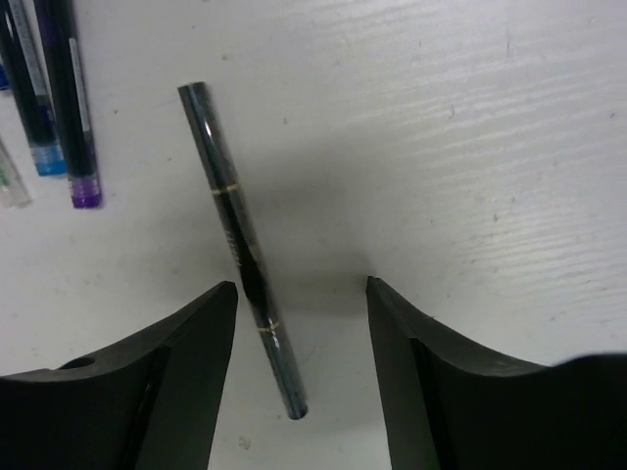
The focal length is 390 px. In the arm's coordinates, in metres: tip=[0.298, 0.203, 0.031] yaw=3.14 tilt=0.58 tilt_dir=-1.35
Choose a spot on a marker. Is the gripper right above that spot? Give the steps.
Marker: at (21, 63)
Spot straight below the gripper: (304, 282)
Gap right in the picture ≈ -0.094 m
Gap up in the picture ≈ 0.083 m
Picture right, in the arm's axes = (cos(yaw), sin(yaw)) = (cos(3.14), sin(3.14)) = (-1.000, 0.002)
Picture up, in the arm's axes = (-sin(yaw), cos(yaw)) = (-0.002, -1.000)
Move = gap right × picture right + gap up × picture up = -0.094 × (-1.000, 0.002) + 0.083 × (-0.002, -1.000) = (0.094, -0.083) m
Target = tip + move = (0.298, 0.203) + (0.094, -0.083) = (0.392, 0.120) m
Length of the move = √(0.094² + (-0.083)²) = 0.125 m
Lined up (within 0.02 m)? 0.125 ≥ 0.02, so no
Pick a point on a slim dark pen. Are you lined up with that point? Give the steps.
Slim dark pen: at (194, 95)
Spot straight below the gripper: (304, 282)
Gap right in the picture ≈ -0.034 m
Gap up in the picture ≈ 0.071 m
Picture right, in the arm's axes = (cos(yaw), sin(yaw)) = (cos(3.14), sin(3.14)) = (-1.000, 0.002)
Picture up, in the arm's axes = (-sin(yaw), cos(yaw)) = (-0.002, -1.000)
Move = gap right × picture right + gap up × picture up = -0.034 × (-1.000, 0.002) + 0.071 × (-0.002, -1.000) = (0.034, -0.071) m
Target = tip + move = (0.298, 0.203) + (0.034, -0.071) = (0.332, 0.132) m
Length of the move = √(0.034² + (-0.071)²) = 0.079 m
Lined up (within 0.02 m)? 0.079 ≥ 0.02, so no
